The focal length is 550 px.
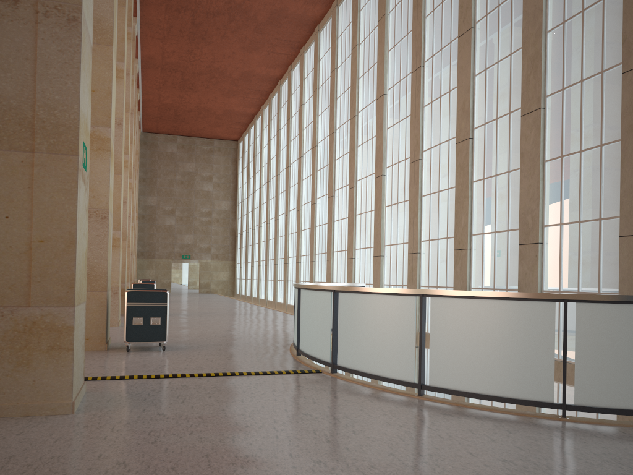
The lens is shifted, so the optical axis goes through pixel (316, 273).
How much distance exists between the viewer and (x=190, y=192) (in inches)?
2388

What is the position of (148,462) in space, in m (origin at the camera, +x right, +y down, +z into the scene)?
(-1.71, 1.93, 5.56)

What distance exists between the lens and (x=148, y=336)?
13.6 meters

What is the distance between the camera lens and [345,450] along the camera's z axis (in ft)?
20.0

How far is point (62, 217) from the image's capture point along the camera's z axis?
7424 millimetres

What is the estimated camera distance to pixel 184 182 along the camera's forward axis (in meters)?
60.5

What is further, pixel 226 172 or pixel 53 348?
pixel 226 172

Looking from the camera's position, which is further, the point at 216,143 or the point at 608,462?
the point at 216,143

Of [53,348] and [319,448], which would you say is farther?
[53,348]

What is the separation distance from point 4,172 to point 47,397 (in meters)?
3.05

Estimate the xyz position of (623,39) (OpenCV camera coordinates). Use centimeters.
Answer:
(659, -501, 1174)

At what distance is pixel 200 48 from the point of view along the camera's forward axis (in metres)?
37.1

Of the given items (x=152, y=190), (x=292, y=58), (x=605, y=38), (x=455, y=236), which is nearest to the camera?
(x=605, y=38)

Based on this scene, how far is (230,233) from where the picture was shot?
62.0 m

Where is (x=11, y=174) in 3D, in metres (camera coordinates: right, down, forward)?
(-4.05, -1.32, 7.26)

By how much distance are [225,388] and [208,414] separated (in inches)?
72.0

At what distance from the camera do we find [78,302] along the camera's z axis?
7812 millimetres

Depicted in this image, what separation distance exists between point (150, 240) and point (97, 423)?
54.8 metres

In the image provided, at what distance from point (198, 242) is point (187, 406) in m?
54.4

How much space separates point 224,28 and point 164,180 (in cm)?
2847

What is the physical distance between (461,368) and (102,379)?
20.5 feet

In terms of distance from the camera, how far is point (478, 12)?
56.6ft

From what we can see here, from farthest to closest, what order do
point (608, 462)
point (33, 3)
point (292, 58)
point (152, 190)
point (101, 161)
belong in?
point (152, 190) > point (292, 58) > point (101, 161) > point (33, 3) > point (608, 462)
